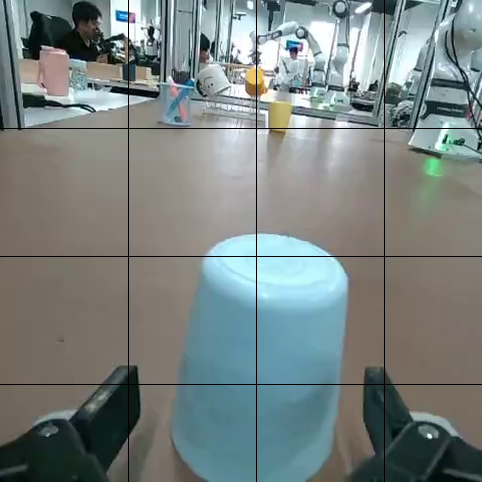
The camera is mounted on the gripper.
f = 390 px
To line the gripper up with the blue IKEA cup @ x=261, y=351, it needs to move 0.4 centimeters right.
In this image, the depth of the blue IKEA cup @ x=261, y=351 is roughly 13.2 centimeters.
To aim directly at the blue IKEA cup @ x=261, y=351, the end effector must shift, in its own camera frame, up.
